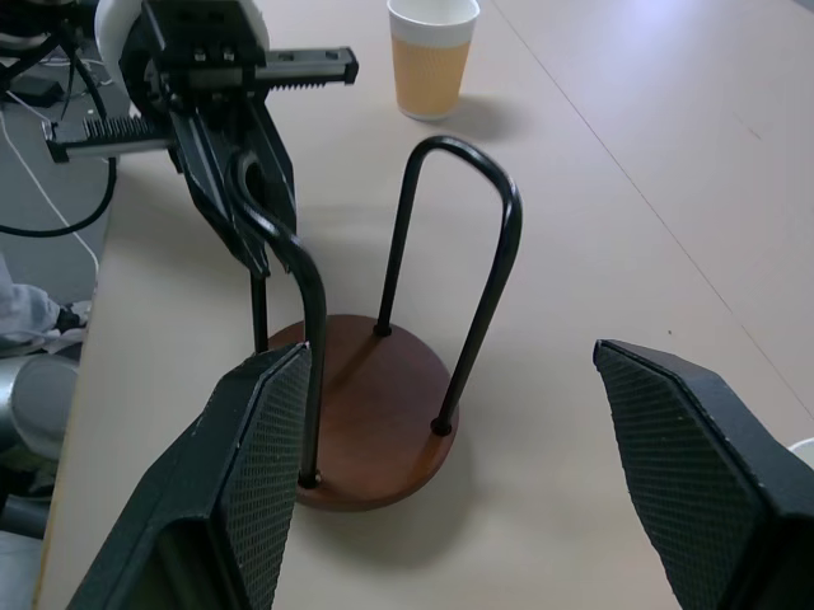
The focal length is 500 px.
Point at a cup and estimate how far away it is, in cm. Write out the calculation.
Position in the image: (430, 31)
Edge pixels: (393, 60), (466, 60)
Apparent size = 466 - 393 = 73 px
Actual size ≈ 5.7 cm
Depth = focal length × actual size / apparent size = 500 × 5.7 / 73 = 39.0 cm
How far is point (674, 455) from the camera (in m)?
0.074
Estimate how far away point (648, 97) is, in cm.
46.4
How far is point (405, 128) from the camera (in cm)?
41.5
